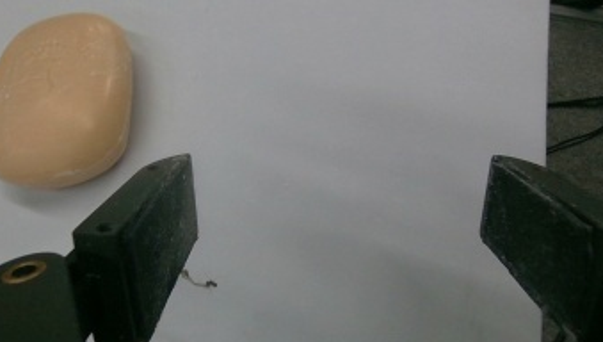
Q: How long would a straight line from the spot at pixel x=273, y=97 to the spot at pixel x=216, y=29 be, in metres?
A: ~0.056 metres
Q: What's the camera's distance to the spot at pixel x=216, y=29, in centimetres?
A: ~19.4 centimetres
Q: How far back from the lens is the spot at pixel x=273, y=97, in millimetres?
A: ~168 millimetres
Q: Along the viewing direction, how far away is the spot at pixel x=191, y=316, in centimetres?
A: ~12.7 centimetres
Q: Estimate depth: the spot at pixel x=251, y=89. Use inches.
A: ~6.8 inches
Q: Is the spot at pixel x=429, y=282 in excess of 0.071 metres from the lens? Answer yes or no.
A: Yes
